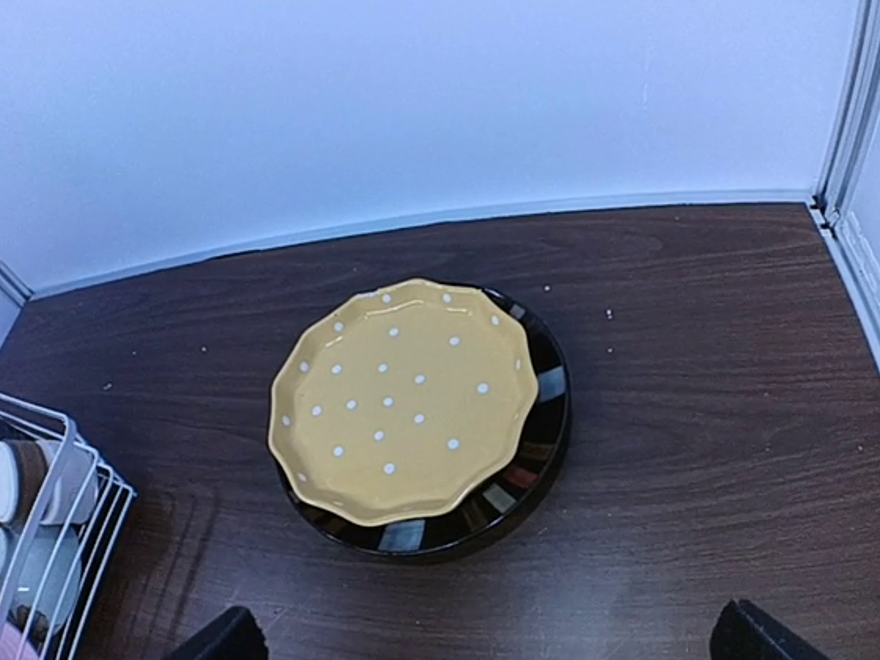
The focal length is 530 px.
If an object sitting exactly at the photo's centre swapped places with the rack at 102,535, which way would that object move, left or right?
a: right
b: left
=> b: left
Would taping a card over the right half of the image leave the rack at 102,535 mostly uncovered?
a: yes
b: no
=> a: yes
